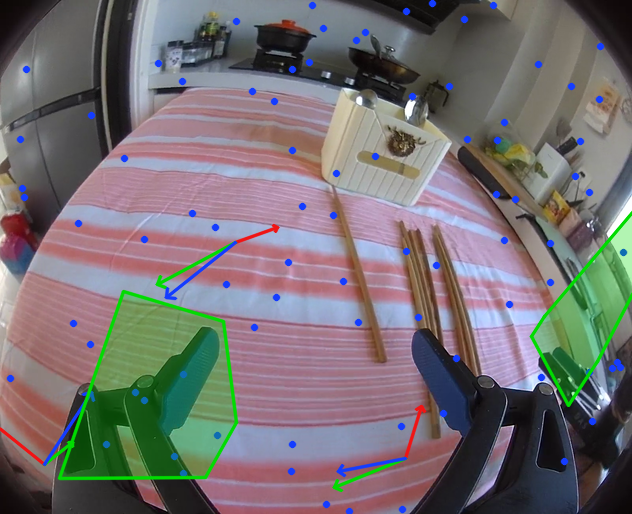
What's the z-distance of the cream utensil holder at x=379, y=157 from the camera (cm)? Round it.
The camera sees the cream utensil holder at x=379, y=157 at a depth of 30 cm.
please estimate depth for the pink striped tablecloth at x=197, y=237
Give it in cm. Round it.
Seen from the camera, the pink striped tablecloth at x=197, y=237 lies at a depth of 22 cm.
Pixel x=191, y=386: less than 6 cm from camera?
no
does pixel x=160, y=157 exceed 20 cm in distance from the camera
yes
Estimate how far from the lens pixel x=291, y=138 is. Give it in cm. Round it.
The camera sees pixel x=291, y=138 at a depth of 39 cm.
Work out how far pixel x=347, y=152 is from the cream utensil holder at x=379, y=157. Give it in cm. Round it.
The straight-line distance between pixel x=347, y=152 and the cream utensil holder at x=379, y=157 is 4 cm.
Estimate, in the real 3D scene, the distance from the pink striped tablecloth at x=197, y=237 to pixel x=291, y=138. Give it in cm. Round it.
As the crow flies, the pink striped tablecloth at x=197, y=237 to pixel x=291, y=138 is 27 cm.
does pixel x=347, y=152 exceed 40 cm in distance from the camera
no
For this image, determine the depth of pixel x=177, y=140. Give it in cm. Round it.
Measured from the camera, pixel x=177, y=140 is 32 cm away.
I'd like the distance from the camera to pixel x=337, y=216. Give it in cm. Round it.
The camera depth at pixel x=337, y=216 is 29 cm.
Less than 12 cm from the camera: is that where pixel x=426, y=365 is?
yes
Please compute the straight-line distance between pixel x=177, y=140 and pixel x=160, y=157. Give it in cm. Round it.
The distance separating pixel x=177, y=140 and pixel x=160, y=157 is roughly 6 cm.
